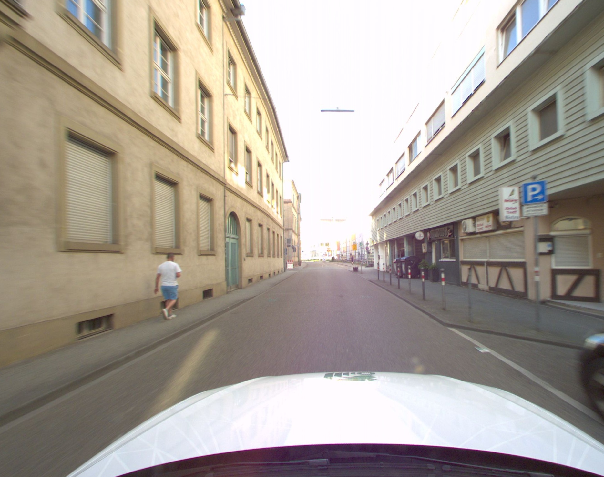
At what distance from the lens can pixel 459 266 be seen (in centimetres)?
1317

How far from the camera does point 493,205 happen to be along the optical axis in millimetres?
9902

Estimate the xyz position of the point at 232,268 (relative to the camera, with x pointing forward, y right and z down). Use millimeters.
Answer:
(16642, -3393, 1583)

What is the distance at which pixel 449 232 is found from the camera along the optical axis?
1416cm

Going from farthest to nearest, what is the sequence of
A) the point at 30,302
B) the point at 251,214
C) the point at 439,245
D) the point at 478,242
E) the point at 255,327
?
the point at 251,214 > the point at 439,245 > the point at 478,242 > the point at 255,327 > the point at 30,302

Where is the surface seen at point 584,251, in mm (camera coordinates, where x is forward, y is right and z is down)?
(7549, 7746, 330)

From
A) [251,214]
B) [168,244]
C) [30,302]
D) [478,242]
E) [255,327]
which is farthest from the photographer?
[251,214]

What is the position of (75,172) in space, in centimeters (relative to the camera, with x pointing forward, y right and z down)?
(688, -433, -125)

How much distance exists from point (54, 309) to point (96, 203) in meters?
2.36

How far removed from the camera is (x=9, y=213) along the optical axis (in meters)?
5.36

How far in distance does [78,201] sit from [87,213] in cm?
30

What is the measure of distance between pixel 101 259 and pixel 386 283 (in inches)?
519

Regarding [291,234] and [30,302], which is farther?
[291,234]

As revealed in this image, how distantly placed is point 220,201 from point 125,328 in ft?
24.3

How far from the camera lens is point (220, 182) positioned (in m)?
14.1

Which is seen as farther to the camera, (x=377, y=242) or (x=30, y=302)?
(x=377, y=242)

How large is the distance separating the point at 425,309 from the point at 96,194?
8.40 meters

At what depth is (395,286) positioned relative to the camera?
15.0 m

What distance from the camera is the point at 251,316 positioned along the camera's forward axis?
883 centimetres

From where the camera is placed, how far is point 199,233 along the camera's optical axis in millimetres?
11801

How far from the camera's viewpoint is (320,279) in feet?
73.3

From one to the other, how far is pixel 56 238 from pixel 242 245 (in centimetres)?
1162
